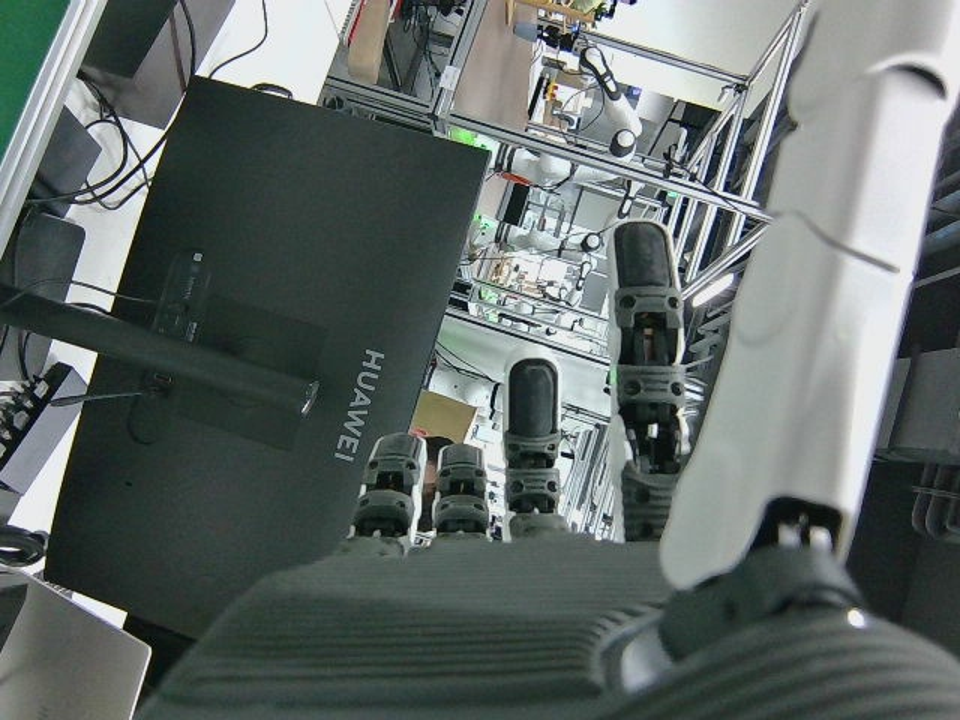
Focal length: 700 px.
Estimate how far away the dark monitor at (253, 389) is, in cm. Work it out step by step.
True size ≈ 51.8 cm
Edge pixels: (181, 632), (337, 114)
Size in the image = √((337 - 181)² + (632 - 114)²) = 541 px
Distance = focal length × true size / size in the image = 700 × 51.8 / 541 = 67.0 cm
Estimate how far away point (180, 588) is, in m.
0.66
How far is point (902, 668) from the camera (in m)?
0.06
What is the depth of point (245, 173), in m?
0.67
